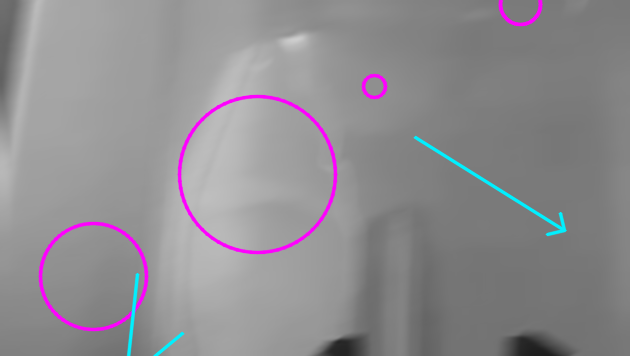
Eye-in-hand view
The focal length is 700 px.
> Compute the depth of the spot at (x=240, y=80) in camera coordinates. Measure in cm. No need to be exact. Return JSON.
{"result_cm": 17}
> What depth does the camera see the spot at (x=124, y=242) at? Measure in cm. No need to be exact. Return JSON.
{"result_cm": 14}
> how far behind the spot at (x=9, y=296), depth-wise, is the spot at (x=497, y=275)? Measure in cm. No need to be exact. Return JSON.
{"result_cm": 5}
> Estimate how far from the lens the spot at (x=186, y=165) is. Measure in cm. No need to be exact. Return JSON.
{"result_cm": 16}
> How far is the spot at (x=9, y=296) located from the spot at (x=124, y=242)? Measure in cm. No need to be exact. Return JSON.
{"result_cm": 4}
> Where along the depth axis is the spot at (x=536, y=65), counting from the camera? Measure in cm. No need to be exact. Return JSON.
{"result_cm": 17}
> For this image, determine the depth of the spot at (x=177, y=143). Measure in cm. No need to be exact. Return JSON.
{"result_cm": 17}
